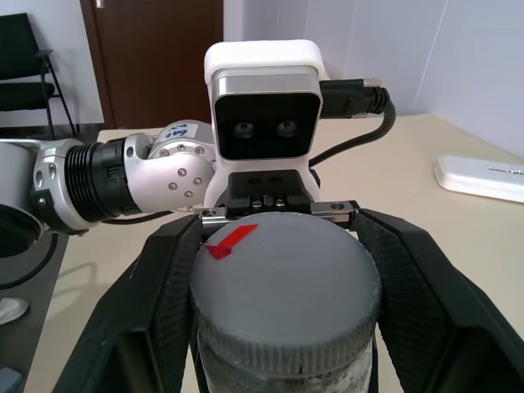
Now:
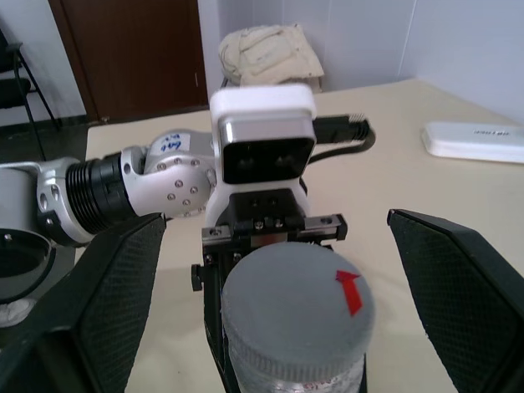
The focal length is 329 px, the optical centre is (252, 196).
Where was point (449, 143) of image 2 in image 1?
[461, 177]
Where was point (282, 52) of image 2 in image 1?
hidden
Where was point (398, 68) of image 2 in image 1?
[414, 103]
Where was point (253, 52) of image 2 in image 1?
hidden
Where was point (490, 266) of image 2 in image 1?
on the gripper
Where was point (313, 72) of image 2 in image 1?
hidden
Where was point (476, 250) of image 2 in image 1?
on the gripper
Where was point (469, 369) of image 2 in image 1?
on the gripper
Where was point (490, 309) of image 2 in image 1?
on the gripper
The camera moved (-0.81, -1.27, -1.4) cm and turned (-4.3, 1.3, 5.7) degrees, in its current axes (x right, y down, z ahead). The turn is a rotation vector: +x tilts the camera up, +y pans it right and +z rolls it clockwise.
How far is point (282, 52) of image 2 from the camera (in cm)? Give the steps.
In image 1: hidden, so can't triangulate
Estimated depth: about 114.1 cm
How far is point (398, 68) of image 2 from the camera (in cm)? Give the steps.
In image 1: (414, 103)
Lens distortion: small
With the camera's turn undone = (414, 103) rotated by (4.3, -1.3, -5.7) degrees = (398, 61)
Parallax in y = 61 - 68 = -7 px, too small to triangulate
Estimated depth: about 87.2 cm
